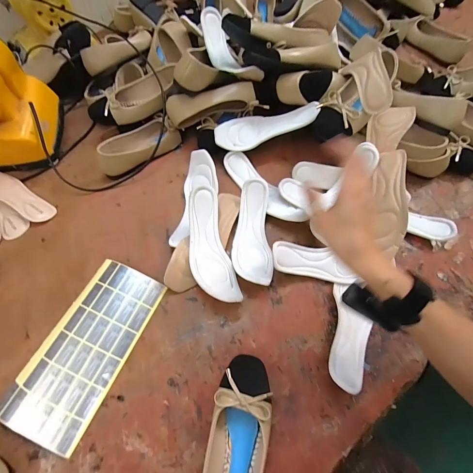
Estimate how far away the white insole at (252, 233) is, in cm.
48.8
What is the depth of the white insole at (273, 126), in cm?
56.1
